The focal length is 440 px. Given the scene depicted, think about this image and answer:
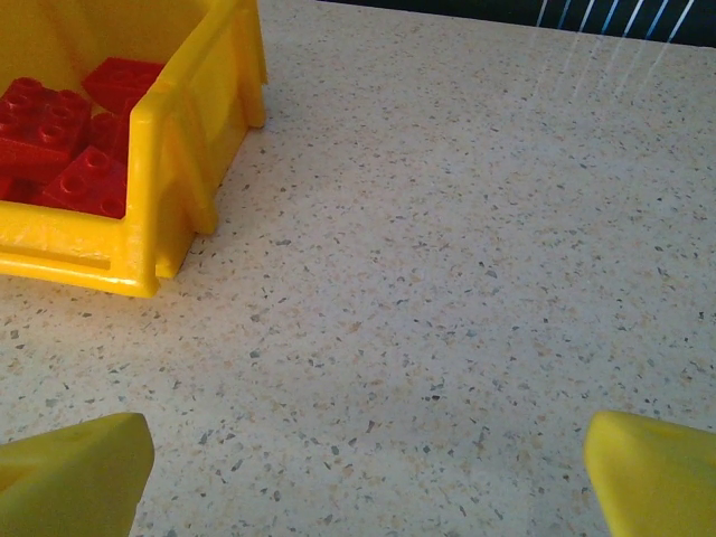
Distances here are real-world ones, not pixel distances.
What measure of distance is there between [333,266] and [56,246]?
11.2cm

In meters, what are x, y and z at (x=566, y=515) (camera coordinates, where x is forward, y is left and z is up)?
(0.146, -0.070, -0.082)

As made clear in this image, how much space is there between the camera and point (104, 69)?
0.26 m

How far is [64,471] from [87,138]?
193 millimetres

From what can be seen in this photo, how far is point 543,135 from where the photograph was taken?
0.28 metres

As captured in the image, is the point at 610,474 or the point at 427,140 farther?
the point at 427,140

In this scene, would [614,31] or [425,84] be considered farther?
[614,31]

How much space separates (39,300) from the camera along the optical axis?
0.19 m

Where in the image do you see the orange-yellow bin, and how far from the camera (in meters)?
(169, 145), 0.168 meters

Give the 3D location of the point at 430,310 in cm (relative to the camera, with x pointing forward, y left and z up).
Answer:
(19.4, -3.1, -1.7)

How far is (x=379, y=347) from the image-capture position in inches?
7.19

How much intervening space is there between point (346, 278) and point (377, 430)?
2.80 inches

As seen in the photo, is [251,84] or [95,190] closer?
[95,190]

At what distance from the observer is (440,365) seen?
17.8 cm

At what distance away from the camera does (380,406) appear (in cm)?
16.7

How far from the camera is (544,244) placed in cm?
22.0

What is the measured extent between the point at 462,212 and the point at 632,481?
16.9 centimetres

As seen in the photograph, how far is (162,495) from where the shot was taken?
14.7cm
